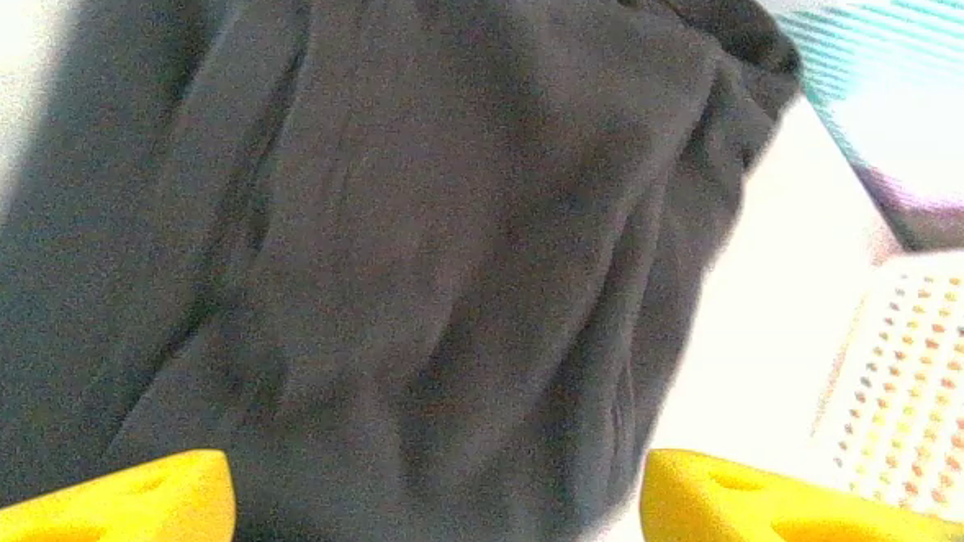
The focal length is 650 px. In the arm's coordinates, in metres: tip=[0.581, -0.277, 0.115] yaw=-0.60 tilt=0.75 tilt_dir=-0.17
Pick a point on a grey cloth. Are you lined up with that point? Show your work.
Grey cloth: pixel (408, 207)
Going straight down, the gripper lands at: (204, 341)
Gap right in the image ≈ 0.062 m
Gap up in the image ≈ 0.029 m
Image right, in the arm's axes = (cos(yaw), sin(yaw)) = (cos(-0.60), sin(-0.60)) = (0.825, -0.565)
Image up, in the arm's axes = (-sin(yaw), cos(yaw)) = (0.565, 0.825)
Move = gap right * image right + gap up * image up = 0.062 * (0.825, -0.565) + 0.029 * (0.565, 0.825) = (0.068, -0.011) m
New position = tip + move = (0.581, -0.277) + (0.068, -0.011) = (0.649, -0.288) m
Length of the move = sqrt(0.068^2 + (-0.011)^2) = 0.069 m
Lined up (within 0.02 m)? 0.069 >= 0.02, so no
